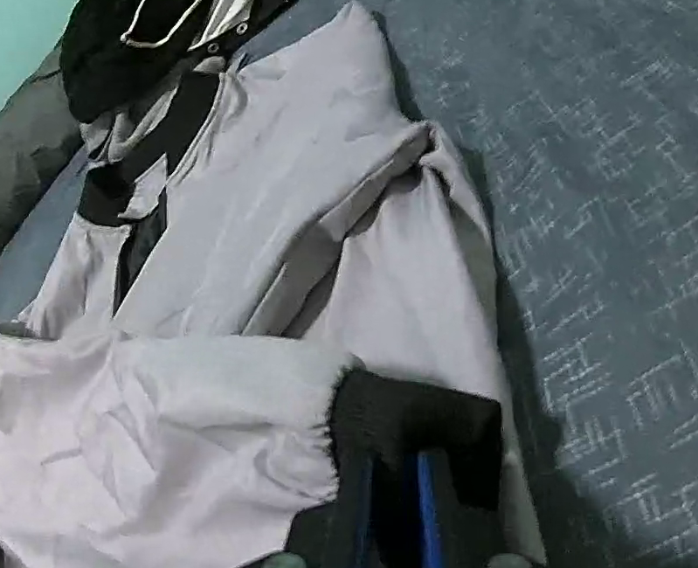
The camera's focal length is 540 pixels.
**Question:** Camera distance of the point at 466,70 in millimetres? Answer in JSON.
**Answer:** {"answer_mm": 268}

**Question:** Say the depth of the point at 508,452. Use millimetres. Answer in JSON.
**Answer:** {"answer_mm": 129}

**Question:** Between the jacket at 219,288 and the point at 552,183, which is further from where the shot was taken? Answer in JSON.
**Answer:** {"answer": "jacket at 219,288"}

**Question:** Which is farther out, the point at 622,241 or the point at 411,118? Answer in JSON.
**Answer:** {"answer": "point at 411,118"}

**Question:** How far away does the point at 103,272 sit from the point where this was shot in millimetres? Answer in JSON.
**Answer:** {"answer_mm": 441}

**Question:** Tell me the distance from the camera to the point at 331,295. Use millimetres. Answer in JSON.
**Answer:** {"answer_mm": 226}

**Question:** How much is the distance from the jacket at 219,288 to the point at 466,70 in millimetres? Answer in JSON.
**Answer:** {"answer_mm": 172}

